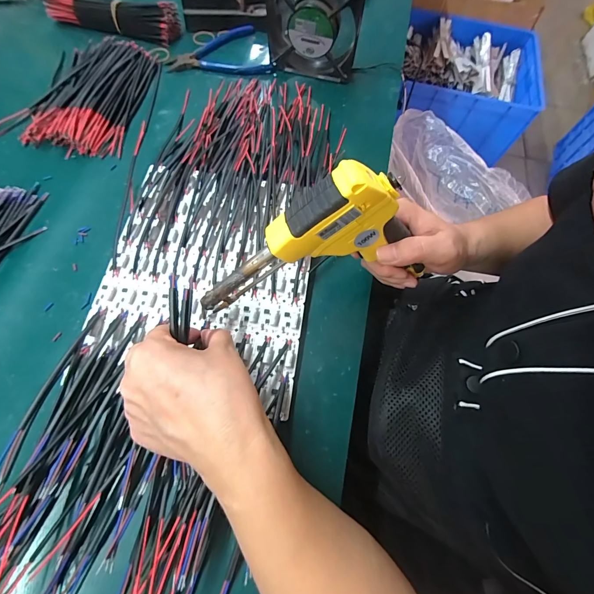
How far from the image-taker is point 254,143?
37.6 centimetres

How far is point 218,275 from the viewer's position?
0.313 metres

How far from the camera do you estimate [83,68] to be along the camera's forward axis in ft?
1.399

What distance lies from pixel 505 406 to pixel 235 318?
216 mm

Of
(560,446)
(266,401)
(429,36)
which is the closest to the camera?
(560,446)

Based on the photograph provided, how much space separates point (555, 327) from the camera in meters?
0.194

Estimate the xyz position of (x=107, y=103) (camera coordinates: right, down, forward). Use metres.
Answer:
(-0.246, -0.252, 0.398)

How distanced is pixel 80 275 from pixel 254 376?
0.210 meters

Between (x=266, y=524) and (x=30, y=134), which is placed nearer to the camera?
(x=266, y=524)

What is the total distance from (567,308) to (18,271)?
462mm

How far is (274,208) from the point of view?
13.50 inches

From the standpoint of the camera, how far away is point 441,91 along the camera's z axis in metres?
1.138

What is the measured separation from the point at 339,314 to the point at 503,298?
0.139 meters

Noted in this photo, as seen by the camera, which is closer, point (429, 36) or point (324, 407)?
point (324, 407)

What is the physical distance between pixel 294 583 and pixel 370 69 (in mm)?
580

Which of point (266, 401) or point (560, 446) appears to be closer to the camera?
point (560, 446)

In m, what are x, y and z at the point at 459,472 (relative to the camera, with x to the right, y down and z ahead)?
(0.129, 0.138, 0.266)

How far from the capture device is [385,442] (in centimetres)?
31.3

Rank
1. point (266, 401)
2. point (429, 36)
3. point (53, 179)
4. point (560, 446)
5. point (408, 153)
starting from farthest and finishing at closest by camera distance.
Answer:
point (429, 36)
point (408, 153)
point (53, 179)
point (266, 401)
point (560, 446)

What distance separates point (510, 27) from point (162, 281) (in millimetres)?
1823

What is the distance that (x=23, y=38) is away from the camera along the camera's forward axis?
0.487m

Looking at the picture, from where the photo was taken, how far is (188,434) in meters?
0.192

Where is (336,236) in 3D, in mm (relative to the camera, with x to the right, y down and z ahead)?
(27, -43, 220)
